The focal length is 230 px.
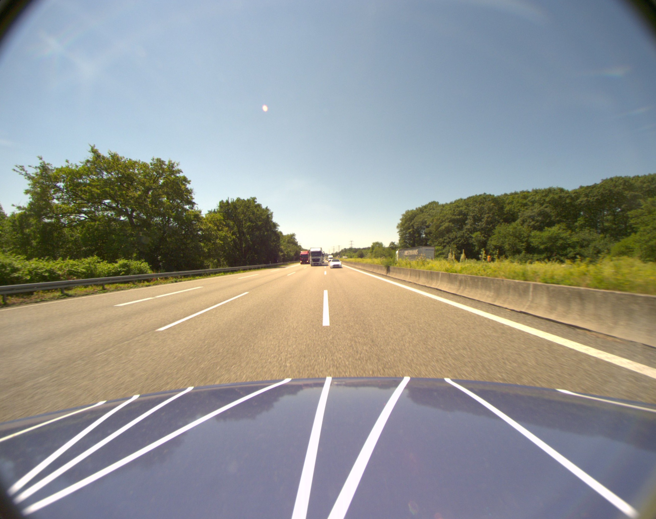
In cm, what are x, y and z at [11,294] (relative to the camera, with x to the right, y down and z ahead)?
(-1237, 128, 897)

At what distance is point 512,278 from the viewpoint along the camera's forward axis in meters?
6.80

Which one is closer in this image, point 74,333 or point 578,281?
point 578,281

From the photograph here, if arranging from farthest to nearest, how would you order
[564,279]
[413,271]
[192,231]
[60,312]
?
[192,231] → [413,271] → [60,312] → [564,279]

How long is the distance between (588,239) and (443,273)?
251 ft

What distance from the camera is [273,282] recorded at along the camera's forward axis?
16.4 metres

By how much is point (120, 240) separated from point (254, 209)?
31.5 metres

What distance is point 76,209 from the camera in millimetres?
25031

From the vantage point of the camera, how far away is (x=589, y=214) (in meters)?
70.4

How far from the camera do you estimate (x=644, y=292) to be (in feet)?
13.7

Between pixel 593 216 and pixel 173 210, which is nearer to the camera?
pixel 173 210

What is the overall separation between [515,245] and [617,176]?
169 feet

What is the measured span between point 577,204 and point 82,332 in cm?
11432

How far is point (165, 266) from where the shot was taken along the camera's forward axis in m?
25.3

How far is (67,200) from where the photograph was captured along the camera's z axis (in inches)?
940

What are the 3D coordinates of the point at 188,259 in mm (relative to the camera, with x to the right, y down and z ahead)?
(-17497, -275, 28642)

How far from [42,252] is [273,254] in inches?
1875

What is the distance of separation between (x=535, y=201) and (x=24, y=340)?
351 feet

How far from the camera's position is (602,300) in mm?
4189

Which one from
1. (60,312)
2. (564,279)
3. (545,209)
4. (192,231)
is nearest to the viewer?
(564,279)

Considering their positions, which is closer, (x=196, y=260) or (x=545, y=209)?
(x=196, y=260)

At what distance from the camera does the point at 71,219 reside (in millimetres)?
25384

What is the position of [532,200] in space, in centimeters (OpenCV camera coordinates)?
(6848, -2064, 7756)
